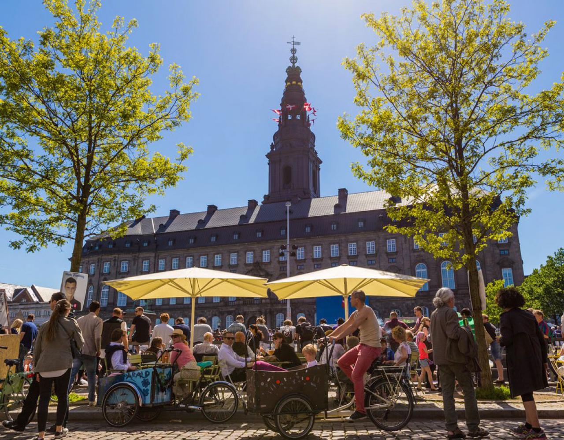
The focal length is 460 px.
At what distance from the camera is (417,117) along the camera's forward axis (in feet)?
39.9

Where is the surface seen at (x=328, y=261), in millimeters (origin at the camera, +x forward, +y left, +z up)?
(57688, -5752, -5202)

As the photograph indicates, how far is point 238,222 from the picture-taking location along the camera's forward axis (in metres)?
67.2

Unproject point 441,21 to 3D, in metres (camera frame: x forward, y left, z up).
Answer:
(12.23, -4.22, 5.26)

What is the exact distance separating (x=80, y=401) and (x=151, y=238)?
61887mm

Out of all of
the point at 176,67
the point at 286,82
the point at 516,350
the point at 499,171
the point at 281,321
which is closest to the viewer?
the point at 516,350

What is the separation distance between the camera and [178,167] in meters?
14.9

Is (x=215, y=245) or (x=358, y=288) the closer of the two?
(x=358, y=288)

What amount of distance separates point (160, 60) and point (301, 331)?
383 inches

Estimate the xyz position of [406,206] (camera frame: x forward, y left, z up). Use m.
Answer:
(12.30, -3.30, 0.37)

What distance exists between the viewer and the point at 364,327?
23.9 feet

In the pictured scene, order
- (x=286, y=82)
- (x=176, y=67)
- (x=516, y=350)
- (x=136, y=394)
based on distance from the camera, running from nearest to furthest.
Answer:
(x=516, y=350)
(x=136, y=394)
(x=176, y=67)
(x=286, y=82)

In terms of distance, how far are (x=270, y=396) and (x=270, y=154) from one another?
2652 inches

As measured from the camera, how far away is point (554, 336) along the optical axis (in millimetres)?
20047

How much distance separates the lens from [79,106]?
1289 cm

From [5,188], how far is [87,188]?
223 cm

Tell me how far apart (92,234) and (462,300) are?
43287 millimetres

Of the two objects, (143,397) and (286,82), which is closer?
(143,397)

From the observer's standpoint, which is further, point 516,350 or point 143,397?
point 143,397

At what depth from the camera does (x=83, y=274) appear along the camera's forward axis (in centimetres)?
1300

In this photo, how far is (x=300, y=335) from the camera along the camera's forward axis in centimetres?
1488

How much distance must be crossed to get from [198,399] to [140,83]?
9751mm

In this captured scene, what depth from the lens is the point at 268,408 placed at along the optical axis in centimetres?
646
